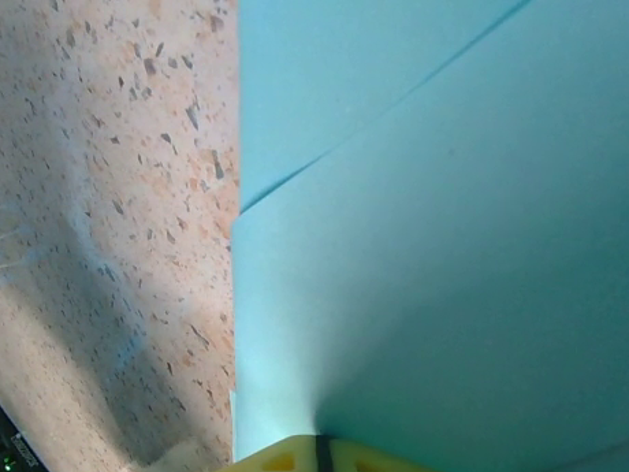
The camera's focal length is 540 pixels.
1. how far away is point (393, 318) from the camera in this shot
Its depth is about 0.070 meters.
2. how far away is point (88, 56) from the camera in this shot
Its depth is about 0.105 meters.
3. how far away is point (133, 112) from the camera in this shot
Its depth is about 0.100 meters.
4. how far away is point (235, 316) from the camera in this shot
Its depth is about 0.098 meters.
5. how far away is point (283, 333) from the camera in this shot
Its depth is about 0.089 meters.
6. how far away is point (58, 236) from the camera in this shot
Its depth is about 0.161 meters.
